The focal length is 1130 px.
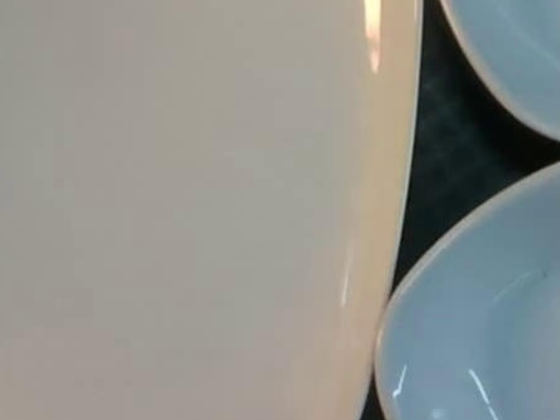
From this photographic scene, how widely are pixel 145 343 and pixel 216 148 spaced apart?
0.068 meters

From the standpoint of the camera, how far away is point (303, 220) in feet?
1.224

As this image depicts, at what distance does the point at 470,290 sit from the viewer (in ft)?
1.168

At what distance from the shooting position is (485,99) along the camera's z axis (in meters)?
0.367

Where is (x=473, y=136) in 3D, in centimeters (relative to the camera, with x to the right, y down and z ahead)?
(6.3, -2.4, 36.6)

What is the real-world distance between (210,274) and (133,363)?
0.037 m

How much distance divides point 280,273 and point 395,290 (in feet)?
0.125

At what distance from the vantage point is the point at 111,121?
389 millimetres

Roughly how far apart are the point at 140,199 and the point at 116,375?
2.28 inches

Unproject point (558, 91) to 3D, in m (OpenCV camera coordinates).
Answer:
(0.089, -0.038, 0.358)

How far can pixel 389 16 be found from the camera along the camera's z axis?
37.5 centimetres

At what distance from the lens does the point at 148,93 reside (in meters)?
0.388

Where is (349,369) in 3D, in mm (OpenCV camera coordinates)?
(22, 51, 362)

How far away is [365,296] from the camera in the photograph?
1.197 feet

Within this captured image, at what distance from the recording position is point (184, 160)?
0.383 m

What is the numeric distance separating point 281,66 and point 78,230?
0.087m

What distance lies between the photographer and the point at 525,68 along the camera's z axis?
1.174ft
